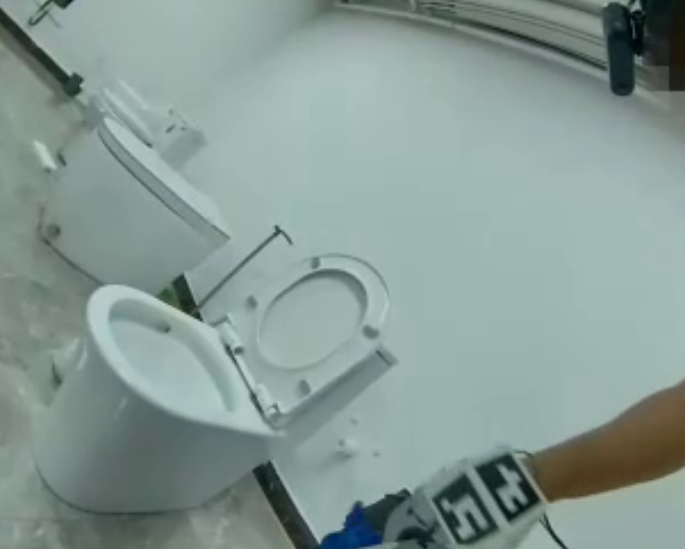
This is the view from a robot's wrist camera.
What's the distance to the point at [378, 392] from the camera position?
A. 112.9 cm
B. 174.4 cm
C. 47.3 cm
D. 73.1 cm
A.
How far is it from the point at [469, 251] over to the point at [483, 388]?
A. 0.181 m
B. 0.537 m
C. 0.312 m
B.
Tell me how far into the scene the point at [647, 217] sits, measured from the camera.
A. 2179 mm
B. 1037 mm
B.
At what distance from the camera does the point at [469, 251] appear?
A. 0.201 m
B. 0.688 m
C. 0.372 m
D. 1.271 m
D.
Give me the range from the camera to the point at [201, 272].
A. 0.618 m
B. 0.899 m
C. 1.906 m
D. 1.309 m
C.
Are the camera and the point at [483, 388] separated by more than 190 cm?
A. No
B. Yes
A.
